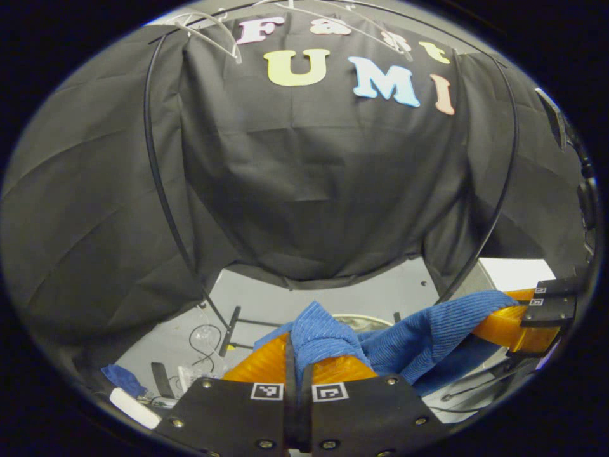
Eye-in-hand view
Which would the camera see as farther away: the spot at (431, 101) or the spot at (266, 296)? Reply in plain English.
The spot at (266, 296) is the farther one.

Which would the camera see as farther away: the spot at (198, 312) or the spot at (462, 195)? Reply in plain English.
The spot at (198, 312) is the farther one.

Which would the camera see as farther away: the spot at (266, 289) or the spot at (418, 181)? Reply in plain English.
The spot at (266, 289) is the farther one.

Can you measure the spot at (266, 289) to the spot at (462, 195)? Reply in plain English.
About 47.4 in.

What is the depth value of the spot at (259, 254)? Reply in plain English.
I'd say 40.7 in.

